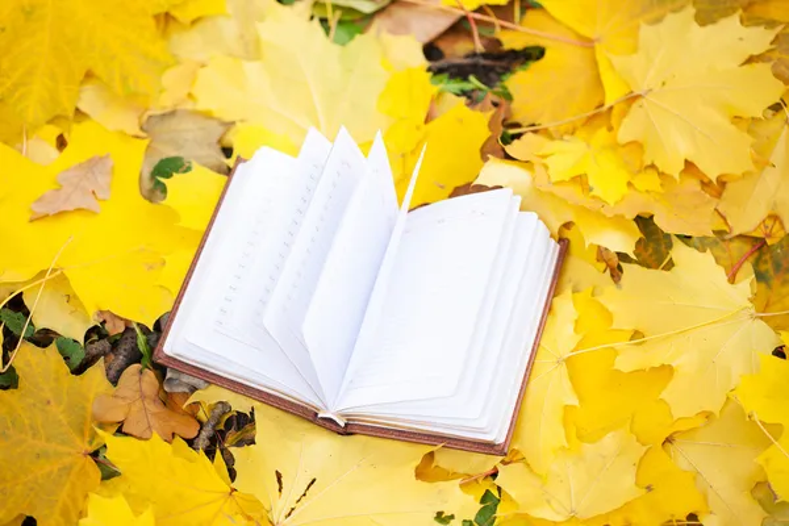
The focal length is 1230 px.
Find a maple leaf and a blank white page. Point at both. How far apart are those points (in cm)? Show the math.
Maple leaf: at (549, 389), depth ≈ 96.1 cm
Blank white page: at (350, 271), depth ≈ 90.7 cm
Offset across the image ≈ 17.8 cm
Depth offset = 96.1 − 90.7 = 5.4 cm
Total distance = √(offset across the image² + depth offset²) = √(17.8² + 5.4²) = 18.6 cm
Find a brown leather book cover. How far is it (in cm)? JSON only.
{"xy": [332, 424], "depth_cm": 94.7}
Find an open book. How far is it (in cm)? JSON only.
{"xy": [364, 300], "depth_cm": 93.3}
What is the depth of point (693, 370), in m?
0.951
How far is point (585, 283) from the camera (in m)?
0.995
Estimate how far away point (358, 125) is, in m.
1.045
